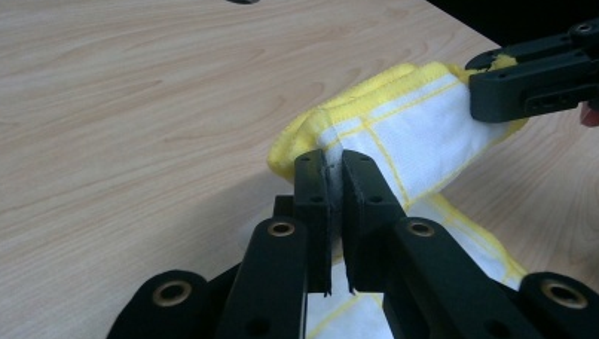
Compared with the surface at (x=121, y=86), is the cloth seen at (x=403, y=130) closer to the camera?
yes
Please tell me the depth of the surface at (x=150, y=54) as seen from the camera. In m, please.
around 0.265 metres
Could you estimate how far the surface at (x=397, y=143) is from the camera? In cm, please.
around 10.7 centimetres
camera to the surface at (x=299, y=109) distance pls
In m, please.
around 0.256 metres
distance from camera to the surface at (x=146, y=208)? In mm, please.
around 181 millimetres
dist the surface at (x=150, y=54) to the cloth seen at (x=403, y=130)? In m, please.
around 0.236 metres
